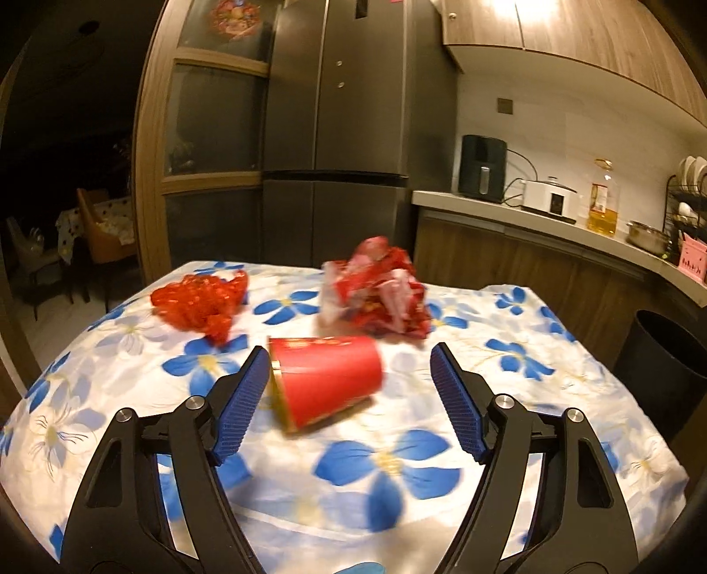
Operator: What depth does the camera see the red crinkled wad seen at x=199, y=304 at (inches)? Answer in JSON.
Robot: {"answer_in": 10.6}
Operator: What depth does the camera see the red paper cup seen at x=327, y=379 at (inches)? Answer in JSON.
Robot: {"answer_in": 7.2}
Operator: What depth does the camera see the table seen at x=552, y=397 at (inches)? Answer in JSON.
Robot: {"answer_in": 8.1}
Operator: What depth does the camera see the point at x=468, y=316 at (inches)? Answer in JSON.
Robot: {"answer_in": 15.3}
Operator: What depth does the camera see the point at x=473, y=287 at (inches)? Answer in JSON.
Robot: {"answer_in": 35.5}
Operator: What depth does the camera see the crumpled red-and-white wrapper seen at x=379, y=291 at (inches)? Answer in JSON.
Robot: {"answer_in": 11.1}
